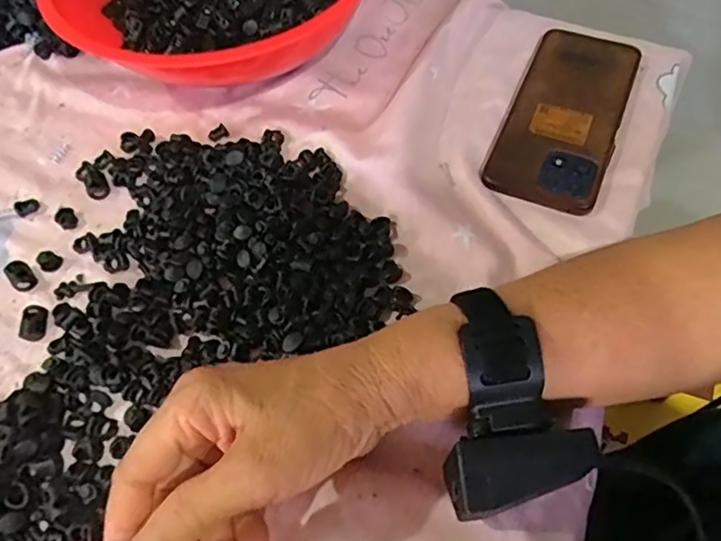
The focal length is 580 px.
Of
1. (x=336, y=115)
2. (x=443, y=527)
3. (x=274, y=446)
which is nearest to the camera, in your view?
(x=274, y=446)

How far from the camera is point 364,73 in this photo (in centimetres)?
44.9

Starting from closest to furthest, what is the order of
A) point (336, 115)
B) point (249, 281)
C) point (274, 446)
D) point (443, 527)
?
point (274, 446) < point (443, 527) < point (249, 281) < point (336, 115)

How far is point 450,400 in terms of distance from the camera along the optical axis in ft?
0.894

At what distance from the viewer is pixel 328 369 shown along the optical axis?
0.863 feet

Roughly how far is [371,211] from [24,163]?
0.263m

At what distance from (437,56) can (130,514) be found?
13.76 inches

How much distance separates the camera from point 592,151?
37.9cm

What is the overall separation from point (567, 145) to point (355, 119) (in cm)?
15.1

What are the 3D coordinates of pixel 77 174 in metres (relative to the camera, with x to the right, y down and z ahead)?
(-0.199, -0.069, 0.426)

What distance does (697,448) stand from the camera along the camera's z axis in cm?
32.3

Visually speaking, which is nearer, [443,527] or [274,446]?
[274,446]

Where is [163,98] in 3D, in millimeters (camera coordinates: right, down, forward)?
(-150, -133, 453)

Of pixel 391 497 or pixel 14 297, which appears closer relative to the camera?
pixel 391 497

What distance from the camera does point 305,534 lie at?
0.297 meters

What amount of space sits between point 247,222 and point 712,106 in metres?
1.357

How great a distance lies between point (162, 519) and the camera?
24.5 centimetres

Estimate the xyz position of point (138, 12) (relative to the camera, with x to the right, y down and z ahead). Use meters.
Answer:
(-0.169, -0.199, 0.450)

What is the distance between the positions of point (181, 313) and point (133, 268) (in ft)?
0.176

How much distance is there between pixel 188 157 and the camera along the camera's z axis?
41.0 cm

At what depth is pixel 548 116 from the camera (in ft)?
1.293

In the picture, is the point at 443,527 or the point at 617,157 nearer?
the point at 443,527

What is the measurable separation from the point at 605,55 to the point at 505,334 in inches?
10.93
